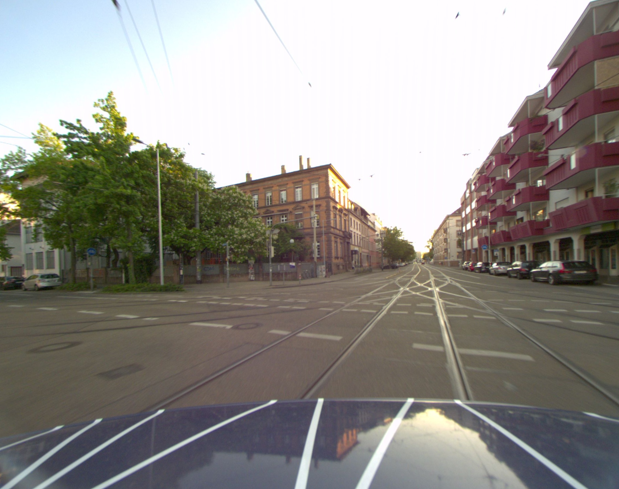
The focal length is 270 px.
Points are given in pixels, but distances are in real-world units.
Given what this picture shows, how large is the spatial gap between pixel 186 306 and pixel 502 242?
119 feet

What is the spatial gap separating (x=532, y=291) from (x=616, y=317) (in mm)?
6579

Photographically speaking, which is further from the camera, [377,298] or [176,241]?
[176,241]

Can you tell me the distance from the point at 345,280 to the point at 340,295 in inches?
496

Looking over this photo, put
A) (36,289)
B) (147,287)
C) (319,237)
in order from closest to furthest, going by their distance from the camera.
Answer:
(147,287)
(36,289)
(319,237)

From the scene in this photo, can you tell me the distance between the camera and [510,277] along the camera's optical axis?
22.9 meters

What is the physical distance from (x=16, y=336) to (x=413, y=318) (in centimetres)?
1094

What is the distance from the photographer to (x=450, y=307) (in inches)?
365

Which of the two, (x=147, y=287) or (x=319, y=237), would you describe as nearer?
(x=147, y=287)

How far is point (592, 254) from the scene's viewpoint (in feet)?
69.7

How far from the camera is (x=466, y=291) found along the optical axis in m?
13.9

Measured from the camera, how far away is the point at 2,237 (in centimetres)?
3646

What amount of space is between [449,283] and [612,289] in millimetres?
7942

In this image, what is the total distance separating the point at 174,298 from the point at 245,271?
10169 millimetres

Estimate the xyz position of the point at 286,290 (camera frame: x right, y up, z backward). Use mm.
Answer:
(-1551, -3224, -18270)

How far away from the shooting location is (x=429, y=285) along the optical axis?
17917 mm

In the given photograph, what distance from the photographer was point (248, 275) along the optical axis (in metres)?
25.6

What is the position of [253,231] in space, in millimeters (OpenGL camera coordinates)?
(-5023, 1059, -24680)

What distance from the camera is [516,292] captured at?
12355 millimetres

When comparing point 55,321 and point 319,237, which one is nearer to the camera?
point 55,321

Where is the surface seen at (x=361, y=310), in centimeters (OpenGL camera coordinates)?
(189, -239, -937)

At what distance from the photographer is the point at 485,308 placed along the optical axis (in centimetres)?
887

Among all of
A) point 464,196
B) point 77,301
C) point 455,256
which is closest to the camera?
point 77,301
